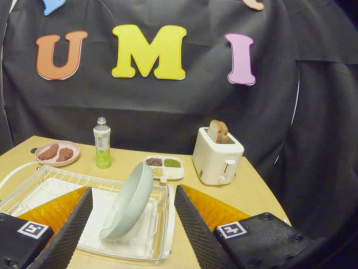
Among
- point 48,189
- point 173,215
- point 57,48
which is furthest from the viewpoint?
point 57,48

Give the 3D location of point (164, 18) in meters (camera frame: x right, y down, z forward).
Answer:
(-0.027, -0.658, 0.644)

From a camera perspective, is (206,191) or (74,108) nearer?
(206,191)

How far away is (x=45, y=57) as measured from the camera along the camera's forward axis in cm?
58.7

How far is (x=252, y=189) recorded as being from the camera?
590mm

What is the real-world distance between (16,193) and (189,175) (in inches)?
23.55

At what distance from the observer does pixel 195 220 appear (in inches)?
3.87

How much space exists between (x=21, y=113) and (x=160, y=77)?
2.893 feet

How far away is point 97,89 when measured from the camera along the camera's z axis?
2.385ft

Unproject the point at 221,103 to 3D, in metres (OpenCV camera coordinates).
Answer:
(0.226, -0.179, 0.845)

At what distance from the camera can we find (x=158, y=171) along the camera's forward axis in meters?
0.622

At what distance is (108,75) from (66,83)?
239mm

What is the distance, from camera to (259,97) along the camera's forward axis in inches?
33.62

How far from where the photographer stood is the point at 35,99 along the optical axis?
661 mm

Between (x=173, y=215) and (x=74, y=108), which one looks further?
(x=74, y=108)

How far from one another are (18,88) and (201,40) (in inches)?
42.86

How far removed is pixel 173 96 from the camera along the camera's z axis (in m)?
0.800
